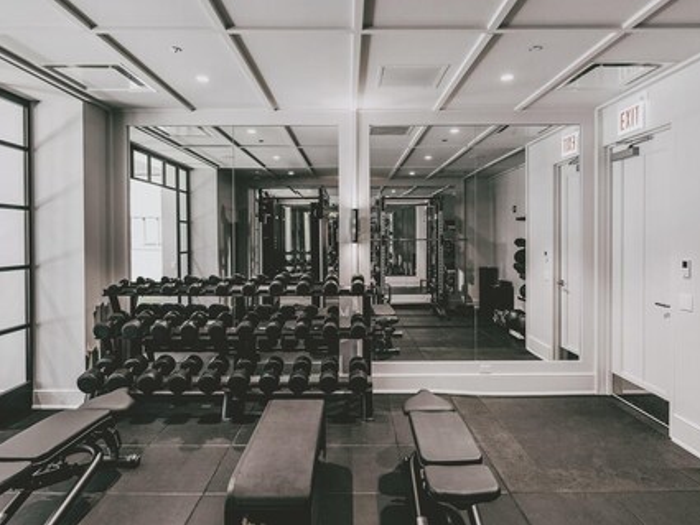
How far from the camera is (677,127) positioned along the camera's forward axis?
300cm

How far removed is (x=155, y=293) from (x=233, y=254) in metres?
1.22

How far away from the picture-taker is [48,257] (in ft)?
12.3

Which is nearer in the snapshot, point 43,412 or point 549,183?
point 43,412

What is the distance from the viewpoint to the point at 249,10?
2245mm

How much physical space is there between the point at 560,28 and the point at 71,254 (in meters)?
4.02

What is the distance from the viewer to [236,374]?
3.41 m

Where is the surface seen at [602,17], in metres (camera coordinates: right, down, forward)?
(1.38, -1.35, 2.29)

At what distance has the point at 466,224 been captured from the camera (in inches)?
217

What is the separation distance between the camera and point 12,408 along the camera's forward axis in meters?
3.58

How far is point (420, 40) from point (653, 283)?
2684mm

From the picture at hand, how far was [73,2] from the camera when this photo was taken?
2197mm

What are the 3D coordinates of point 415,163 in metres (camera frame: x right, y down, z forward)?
(0.85, -1.28, 5.48)

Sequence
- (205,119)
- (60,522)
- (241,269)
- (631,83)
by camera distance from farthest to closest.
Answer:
(241,269), (205,119), (631,83), (60,522)

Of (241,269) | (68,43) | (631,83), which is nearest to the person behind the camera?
(68,43)

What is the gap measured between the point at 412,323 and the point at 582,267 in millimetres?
2638

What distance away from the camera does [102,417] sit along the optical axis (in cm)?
262

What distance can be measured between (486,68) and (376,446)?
2.79 meters

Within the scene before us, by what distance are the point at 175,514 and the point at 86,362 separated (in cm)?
204

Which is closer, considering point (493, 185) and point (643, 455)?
point (643, 455)

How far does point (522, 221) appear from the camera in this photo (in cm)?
537

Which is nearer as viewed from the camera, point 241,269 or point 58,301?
point 58,301

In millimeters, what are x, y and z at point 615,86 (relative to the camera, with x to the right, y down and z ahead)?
(2154, -1436, 3420)
